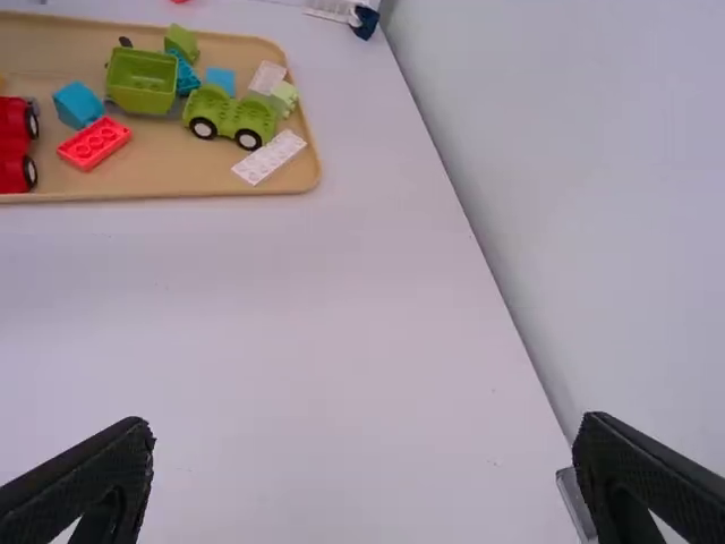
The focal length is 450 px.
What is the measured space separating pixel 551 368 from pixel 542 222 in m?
0.157

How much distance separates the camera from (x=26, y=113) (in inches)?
15.54

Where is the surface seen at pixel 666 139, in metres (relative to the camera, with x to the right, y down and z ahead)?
(0.243, -0.110, 0.353)

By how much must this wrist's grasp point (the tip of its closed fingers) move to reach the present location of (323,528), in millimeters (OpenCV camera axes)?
(-31, 152, 233)

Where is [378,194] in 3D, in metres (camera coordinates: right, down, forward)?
(0.018, -0.098, 0.529)

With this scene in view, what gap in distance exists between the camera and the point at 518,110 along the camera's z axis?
0.498 meters

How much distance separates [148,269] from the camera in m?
0.393

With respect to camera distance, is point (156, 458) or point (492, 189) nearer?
point (156, 458)

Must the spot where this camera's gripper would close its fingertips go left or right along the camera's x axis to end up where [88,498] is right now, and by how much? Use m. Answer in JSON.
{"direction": "left", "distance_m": 0.047}

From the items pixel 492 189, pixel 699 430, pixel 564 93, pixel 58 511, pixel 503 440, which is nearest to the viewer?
pixel 58 511

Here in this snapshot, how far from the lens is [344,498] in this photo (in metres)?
0.343

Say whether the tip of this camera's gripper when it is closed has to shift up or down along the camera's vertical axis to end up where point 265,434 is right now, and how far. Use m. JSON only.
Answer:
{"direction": "down", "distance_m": 0.089}

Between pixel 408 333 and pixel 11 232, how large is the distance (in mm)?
361

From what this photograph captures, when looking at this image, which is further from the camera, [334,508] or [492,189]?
[492,189]

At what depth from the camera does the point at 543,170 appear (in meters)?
0.471

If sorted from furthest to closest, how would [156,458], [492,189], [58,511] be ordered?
[492,189], [156,458], [58,511]

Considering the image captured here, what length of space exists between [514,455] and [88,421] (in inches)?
13.94

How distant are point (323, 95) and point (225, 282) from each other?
0.320m

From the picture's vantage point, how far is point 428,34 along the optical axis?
2.138 feet

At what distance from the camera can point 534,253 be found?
19.33 inches

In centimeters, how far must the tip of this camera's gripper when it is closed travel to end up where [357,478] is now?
28.8

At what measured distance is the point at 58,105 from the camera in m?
0.426

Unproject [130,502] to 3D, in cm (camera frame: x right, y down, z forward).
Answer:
(-4.6, 4.4, 8.6)

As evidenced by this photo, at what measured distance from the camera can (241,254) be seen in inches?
16.91

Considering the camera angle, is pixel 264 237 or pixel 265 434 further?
pixel 264 237

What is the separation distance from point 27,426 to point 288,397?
0.600 ft

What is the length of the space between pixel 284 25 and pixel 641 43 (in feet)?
1.602
